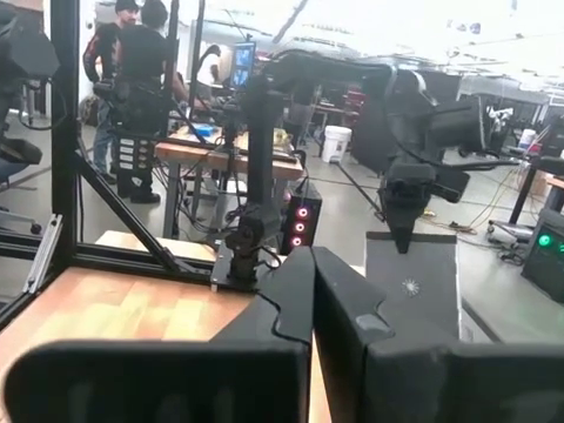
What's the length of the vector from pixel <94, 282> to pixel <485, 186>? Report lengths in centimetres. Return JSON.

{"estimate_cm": 587}

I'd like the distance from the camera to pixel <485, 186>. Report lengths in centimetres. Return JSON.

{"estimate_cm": 554}

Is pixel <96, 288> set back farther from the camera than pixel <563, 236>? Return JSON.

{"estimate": false}

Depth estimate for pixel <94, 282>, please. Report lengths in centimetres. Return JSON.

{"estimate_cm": 71}

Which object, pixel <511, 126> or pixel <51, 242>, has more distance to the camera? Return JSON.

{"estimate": "pixel <511, 126>"}

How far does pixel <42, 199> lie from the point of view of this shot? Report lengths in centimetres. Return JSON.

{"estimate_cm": 309}

